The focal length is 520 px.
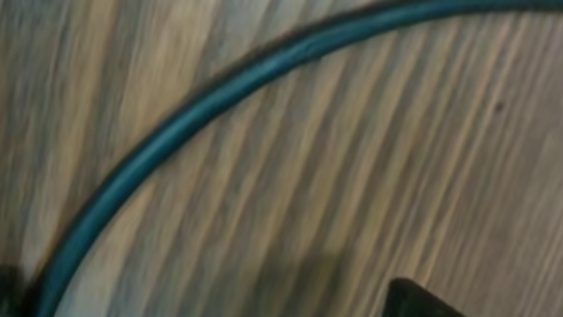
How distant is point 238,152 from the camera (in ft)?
0.331

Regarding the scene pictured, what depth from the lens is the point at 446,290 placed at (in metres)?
0.132

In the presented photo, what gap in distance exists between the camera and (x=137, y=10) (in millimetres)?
85

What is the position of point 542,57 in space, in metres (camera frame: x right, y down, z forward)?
(0.054, -0.022, 0.117)

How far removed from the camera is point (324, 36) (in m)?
0.096

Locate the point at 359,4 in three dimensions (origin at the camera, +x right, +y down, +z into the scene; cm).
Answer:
(1.4, -2.9, 9.8)

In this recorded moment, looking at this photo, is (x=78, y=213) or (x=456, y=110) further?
(x=456, y=110)

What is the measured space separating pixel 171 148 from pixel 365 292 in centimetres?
5.8

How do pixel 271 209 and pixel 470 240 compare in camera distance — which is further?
pixel 470 240

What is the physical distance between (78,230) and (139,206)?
12 millimetres

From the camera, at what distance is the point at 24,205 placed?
9.0 centimetres

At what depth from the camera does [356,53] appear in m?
0.102

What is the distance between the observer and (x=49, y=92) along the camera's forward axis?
8.5 centimetres

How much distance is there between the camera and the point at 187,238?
104 mm

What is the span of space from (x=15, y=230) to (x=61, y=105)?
26 mm

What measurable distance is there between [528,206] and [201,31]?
0.088 meters

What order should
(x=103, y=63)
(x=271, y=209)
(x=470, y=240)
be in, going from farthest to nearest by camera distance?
(x=470, y=240) → (x=271, y=209) → (x=103, y=63)

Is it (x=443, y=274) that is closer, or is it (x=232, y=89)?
(x=232, y=89)

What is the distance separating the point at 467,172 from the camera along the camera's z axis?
12.1 centimetres

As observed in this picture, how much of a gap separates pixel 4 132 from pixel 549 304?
0.447 ft

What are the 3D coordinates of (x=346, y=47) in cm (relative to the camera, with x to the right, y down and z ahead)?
(1.2, -2.1, 10.1)

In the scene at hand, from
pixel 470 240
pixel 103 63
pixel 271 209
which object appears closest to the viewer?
pixel 103 63
